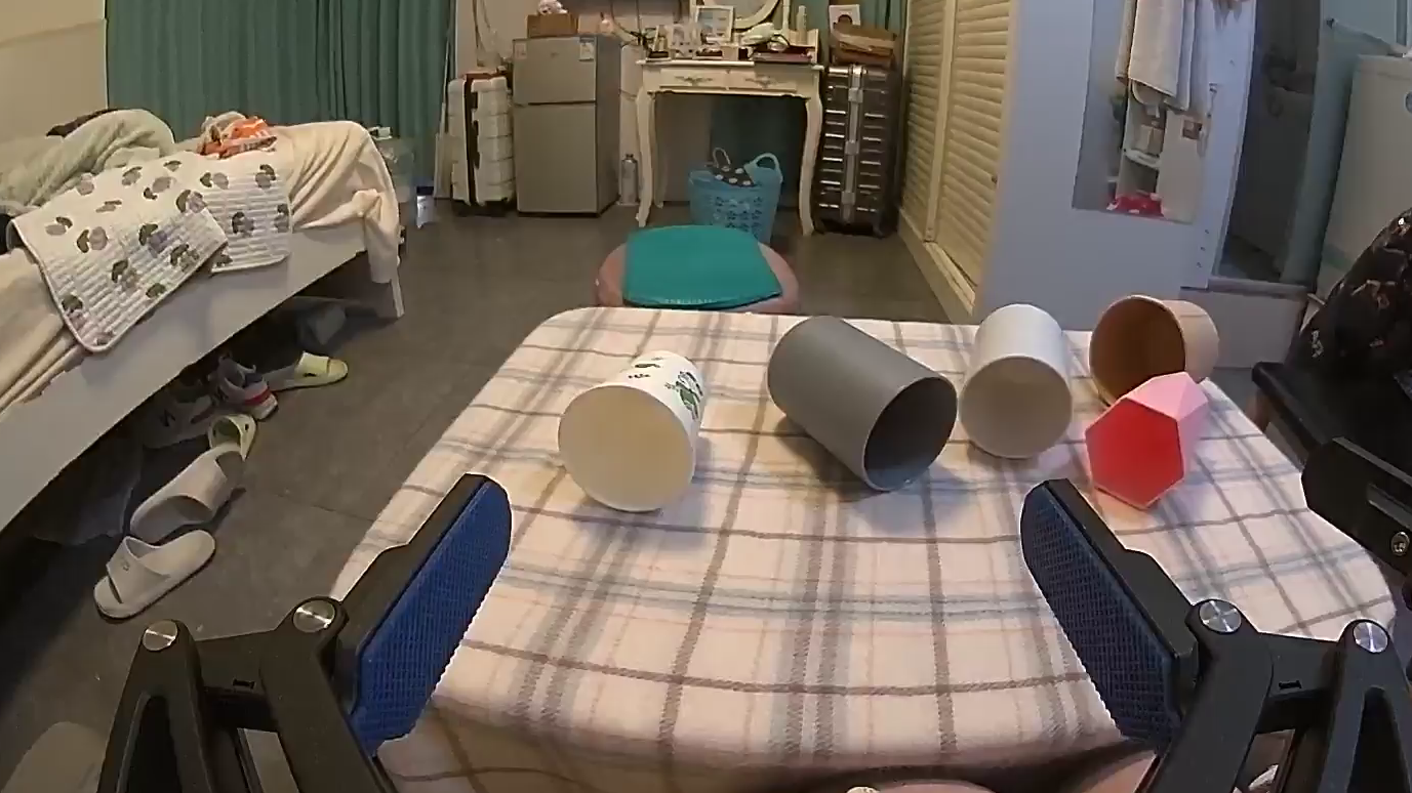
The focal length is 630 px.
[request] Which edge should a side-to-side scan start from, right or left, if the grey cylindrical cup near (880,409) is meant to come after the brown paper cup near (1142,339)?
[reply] right
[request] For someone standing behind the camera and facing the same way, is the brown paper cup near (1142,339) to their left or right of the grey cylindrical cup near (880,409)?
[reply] right
